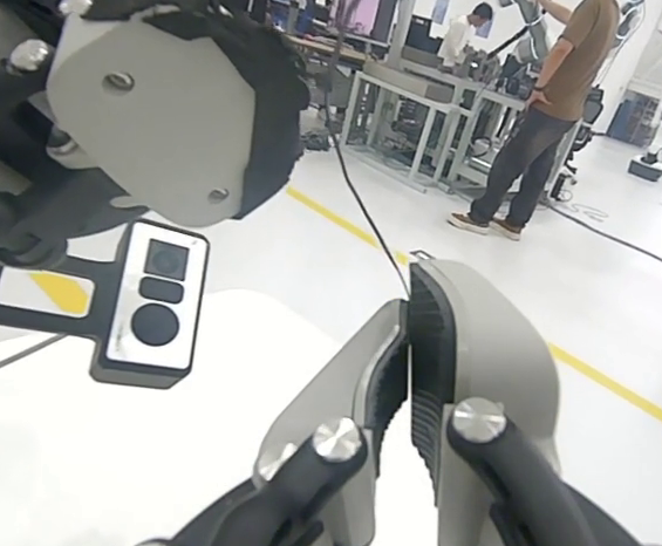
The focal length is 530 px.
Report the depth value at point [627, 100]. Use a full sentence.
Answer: The depth of point [627, 100] is 613.1 cm.
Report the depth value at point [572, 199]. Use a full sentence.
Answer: The depth of point [572, 199] is 464.5 cm.
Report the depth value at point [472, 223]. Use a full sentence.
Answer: The depth of point [472, 223] is 344.9 cm.
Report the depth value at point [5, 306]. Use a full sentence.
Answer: The depth of point [5, 306] is 22.5 cm.
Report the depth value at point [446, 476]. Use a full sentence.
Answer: The depth of point [446, 476] is 8.3 cm.
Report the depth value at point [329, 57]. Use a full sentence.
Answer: The depth of point [329, 57] is 416.7 cm.
